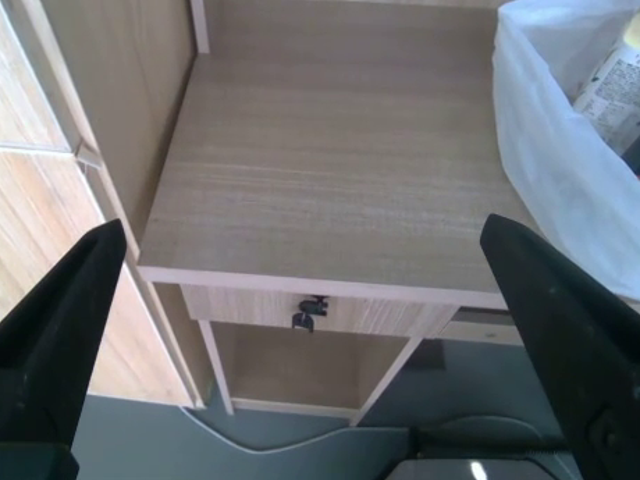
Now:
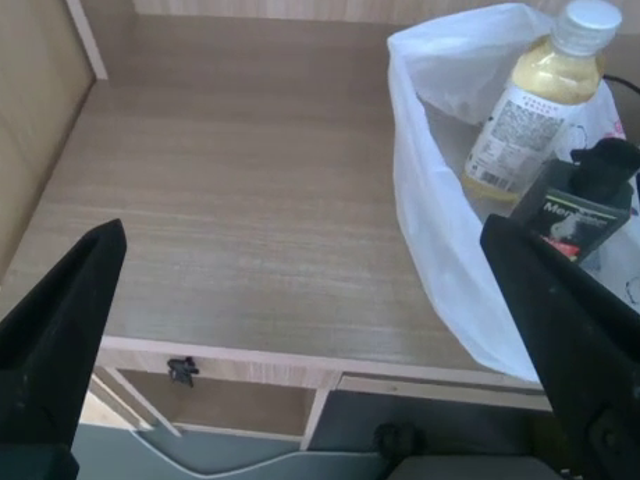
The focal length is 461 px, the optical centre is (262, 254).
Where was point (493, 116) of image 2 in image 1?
[598, 76]
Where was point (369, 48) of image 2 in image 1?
[451, 29]
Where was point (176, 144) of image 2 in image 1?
[284, 110]
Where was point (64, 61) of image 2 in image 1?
[180, 33]
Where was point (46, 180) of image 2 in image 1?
[164, 142]
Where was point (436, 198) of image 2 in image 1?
[567, 142]
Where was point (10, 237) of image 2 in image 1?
[143, 191]
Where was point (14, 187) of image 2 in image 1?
[148, 144]
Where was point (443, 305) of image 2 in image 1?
[568, 241]
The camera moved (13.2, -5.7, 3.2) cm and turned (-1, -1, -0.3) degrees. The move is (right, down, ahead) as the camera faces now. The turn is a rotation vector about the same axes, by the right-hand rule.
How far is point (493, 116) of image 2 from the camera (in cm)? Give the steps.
Match in image 1: (598, 76)
Lens distortion: small
With the camera's turn undone = (598, 76) rotated by (1, 1, 0.3) degrees = (614, 66)
Parallax in x = 614 - 493 = 121 px
Pixels from centre = 614 - 262 = 352 px
Depth = (focal length * move right - pixels from centre * move ahead) / parallax = (461 * 13.2 - 352 * 3.2) / 121 = (6085.2 - 1126.4) / 121 = 4958.8 / 121 = 41.0 cm
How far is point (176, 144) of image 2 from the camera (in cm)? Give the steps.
Match in image 1: (284, 110)
Lens distortion: small
With the camera's turn undone = (284, 110) rotated by (1, 1, 0.3) degrees = (293, 101)
Parallax in x = 293 - 176 = 117 px
Pixels from centre = 293 - 262 = 31 px
Depth = (focal length * move right - pixels from centre * move ahead) / parallax = (461 * 13.2 - 31 * 3.2) / 117 = (6085.2 - 99.2) / 117 = 5986 / 117 = 51.2 cm
